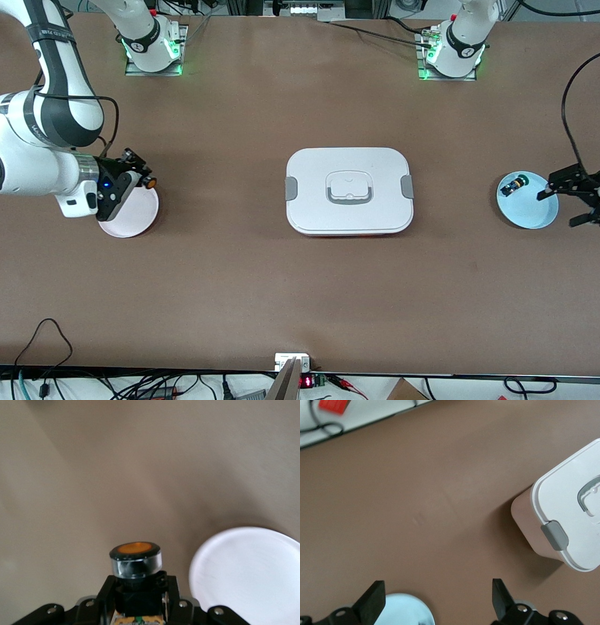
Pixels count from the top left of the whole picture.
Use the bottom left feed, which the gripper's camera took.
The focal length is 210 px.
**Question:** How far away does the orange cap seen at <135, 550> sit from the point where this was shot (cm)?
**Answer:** That's 13.5 centimeters.

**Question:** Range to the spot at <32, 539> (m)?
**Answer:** The camera is 0.513 meters from the spot at <32, 539>.

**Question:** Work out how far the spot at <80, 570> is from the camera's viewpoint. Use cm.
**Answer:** It's 46.1 centimeters away.

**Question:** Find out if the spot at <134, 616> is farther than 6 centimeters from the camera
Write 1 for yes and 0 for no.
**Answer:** 1

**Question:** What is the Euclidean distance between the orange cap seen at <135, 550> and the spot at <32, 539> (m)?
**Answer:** About 0.472 meters, straight-line.

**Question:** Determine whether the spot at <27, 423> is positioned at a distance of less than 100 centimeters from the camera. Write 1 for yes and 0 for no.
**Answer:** 1

